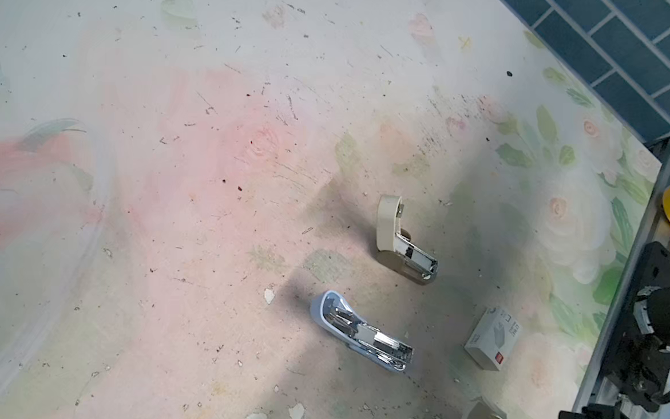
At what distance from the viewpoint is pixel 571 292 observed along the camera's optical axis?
0.48 m

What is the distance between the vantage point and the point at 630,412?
1.465 ft

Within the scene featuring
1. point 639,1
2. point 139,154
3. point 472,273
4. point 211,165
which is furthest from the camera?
point 639,1

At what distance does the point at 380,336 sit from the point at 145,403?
20.0 cm

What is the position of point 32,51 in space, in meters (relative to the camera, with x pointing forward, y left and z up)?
(0.320, 0.265, 0.129)

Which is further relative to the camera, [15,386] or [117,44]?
[117,44]

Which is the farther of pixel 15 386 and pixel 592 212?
pixel 592 212

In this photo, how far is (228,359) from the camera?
288mm

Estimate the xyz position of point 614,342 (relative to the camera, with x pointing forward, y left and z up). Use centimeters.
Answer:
(47.0, -30.1, -14.1)

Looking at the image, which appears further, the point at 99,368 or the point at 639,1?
the point at 639,1

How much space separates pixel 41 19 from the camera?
0.34 m

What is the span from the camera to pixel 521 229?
0.48 metres

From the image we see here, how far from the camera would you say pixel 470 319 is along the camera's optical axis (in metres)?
0.41

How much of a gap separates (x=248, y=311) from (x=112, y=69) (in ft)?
0.79

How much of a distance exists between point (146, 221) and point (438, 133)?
338 millimetres

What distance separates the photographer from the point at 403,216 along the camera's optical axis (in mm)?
421

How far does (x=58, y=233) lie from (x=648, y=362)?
60.3 centimetres

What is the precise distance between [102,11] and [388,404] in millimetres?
431

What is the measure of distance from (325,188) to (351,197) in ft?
0.09

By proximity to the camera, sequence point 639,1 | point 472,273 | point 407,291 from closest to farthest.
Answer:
point 407,291 < point 472,273 < point 639,1

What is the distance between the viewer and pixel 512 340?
0.40 metres

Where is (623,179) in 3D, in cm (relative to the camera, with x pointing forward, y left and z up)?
(59.9, -37.1, 2.8)

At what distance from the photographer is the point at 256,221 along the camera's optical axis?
34.7 cm
